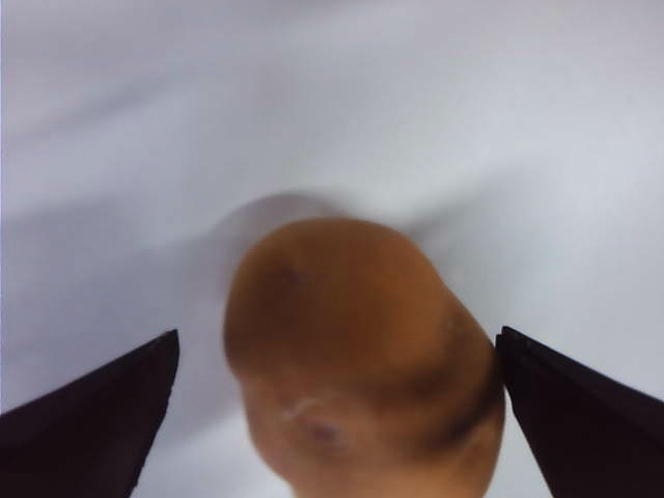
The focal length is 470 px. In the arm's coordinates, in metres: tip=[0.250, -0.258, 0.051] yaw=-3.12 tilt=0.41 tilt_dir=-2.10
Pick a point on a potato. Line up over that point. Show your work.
Potato: at (358, 358)
Going straight down, the gripper lands at: (339, 345)
Gap right in the picture ≈ -0.003 m
Gap up in the picture ≈ 0.004 m
Picture right, in the arm's axes = (cos(yaw), sin(yaw)) = (cos(-3.12), sin(-3.12)) = (-1.000, -0.022)
Picture up, in the arm's axes = (-sin(yaw), cos(yaw)) = (0.022, -1.000)
Move = gap right × picture right + gap up × picture up = -0.003 × (-1.000, -0.022) + 0.004 × (0.022, -1.000) = (0.003, -0.004) m
Goal = tip + move = (0.250, -0.258) + (0.003, -0.004) = (0.253, -0.262) m
Length of the move = √(0.003² + (-0.004)²) = 0.005 m
Lined up to begin with (within 0.02 m)? 0.005 < 0.02, so yes
